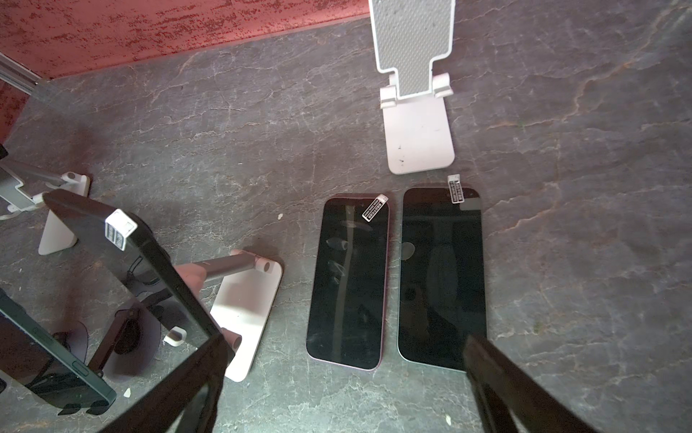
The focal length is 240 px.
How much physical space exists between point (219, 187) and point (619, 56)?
0.46m

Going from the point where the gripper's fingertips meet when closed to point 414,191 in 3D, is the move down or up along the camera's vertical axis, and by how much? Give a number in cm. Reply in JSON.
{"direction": "up", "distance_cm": 7.0}

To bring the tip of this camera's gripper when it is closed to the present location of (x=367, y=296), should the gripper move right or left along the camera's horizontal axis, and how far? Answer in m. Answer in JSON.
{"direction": "right", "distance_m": 0.024}

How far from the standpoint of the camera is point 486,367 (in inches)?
3.21

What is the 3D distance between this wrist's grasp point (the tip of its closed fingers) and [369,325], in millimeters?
135

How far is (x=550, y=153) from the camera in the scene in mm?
232

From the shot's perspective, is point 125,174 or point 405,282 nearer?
point 405,282

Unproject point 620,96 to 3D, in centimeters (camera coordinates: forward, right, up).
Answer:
(23.1, 26.7, 10.3)

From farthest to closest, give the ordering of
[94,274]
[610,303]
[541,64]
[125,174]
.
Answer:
[125,174], [94,274], [541,64], [610,303]

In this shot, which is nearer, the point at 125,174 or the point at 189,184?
the point at 189,184

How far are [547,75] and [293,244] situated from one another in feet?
1.04

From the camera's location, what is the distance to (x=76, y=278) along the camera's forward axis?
33.4 centimetres

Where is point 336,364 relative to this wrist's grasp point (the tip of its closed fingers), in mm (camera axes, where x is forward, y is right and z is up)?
(128, -6, -79)

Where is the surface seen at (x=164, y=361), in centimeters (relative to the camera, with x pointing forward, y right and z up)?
(26.4, -19.2, -15.1)

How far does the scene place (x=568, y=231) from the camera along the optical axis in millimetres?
209

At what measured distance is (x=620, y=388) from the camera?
17.2 centimetres

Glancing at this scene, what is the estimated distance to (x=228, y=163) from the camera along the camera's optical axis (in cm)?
32.8

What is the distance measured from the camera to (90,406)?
23.0cm

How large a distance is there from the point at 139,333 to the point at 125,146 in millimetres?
284

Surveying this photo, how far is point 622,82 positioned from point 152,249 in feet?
1.33

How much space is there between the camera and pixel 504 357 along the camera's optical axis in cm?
7.8

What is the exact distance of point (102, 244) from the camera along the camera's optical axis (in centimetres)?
12.9

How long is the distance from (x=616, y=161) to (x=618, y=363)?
15.6cm

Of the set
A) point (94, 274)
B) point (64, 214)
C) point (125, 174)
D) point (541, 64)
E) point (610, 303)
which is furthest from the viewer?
point (125, 174)

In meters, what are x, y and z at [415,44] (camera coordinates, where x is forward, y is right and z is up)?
(0.213, 0.065, 0.137)

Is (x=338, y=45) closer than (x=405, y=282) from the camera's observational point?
No

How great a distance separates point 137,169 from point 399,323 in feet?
1.39
